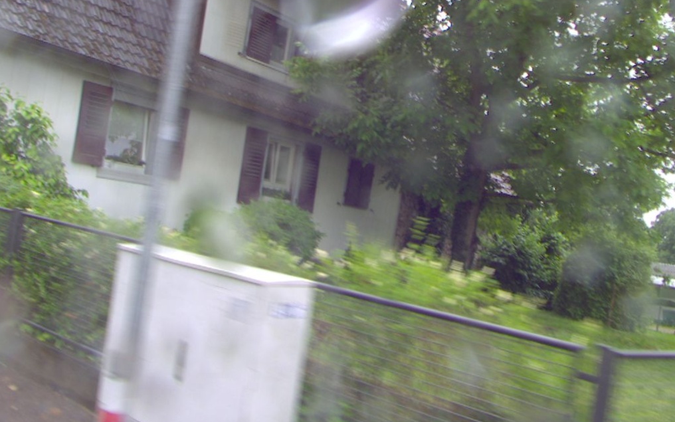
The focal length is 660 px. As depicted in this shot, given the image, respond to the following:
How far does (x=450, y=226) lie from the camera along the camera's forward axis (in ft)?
58.6

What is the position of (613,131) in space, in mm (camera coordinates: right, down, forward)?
(4086, -1132, 9639)

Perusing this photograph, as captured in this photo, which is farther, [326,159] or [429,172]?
[326,159]

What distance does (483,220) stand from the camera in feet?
54.1

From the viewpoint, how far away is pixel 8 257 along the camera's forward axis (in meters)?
5.37

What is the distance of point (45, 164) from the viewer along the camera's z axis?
886 centimetres

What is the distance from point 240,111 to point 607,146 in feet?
21.1

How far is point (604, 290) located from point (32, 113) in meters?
13.8

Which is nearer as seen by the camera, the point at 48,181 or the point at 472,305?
the point at 48,181

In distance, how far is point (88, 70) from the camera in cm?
1017

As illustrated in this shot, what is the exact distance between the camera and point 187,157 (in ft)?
39.8

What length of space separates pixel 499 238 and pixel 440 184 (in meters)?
5.86

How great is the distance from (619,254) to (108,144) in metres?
12.6

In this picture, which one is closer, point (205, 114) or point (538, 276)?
point (205, 114)

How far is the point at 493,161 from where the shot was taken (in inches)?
514

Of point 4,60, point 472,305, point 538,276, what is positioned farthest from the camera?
point 538,276

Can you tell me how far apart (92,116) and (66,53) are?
46.6 inches

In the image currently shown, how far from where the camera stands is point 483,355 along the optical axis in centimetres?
829

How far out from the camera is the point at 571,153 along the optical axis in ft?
33.8

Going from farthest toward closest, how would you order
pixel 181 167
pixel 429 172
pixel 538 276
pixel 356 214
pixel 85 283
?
1. pixel 538 276
2. pixel 356 214
3. pixel 429 172
4. pixel 181 167
5. pixel 85 283

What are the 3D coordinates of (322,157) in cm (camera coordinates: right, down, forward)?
(-33, -117, 1485)

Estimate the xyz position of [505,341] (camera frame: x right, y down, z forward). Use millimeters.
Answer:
(2492, 1861, 9641)

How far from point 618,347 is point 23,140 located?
1016 centimetres
